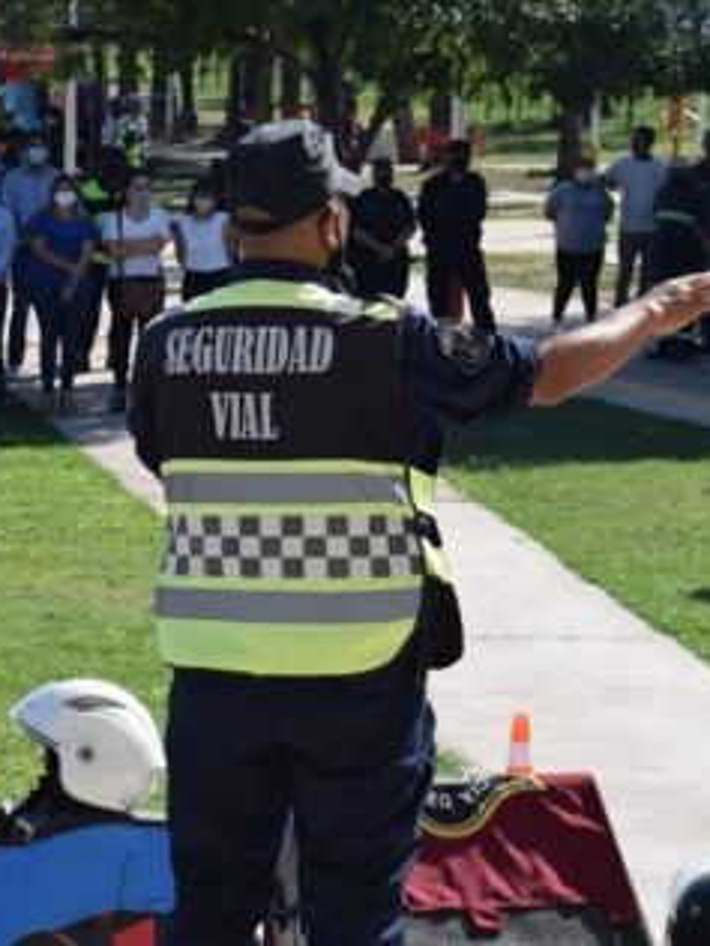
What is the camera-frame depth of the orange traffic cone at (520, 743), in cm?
804.7
